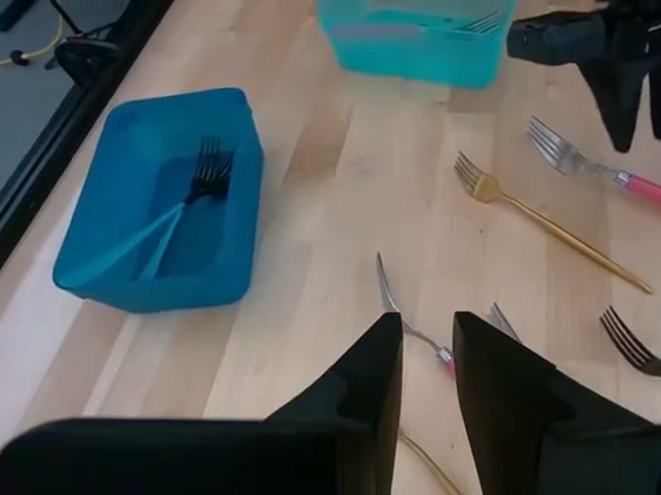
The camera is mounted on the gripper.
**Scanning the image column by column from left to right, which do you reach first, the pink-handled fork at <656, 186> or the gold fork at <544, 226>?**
the gold fork

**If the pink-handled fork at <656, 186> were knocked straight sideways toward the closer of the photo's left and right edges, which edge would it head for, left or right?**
right

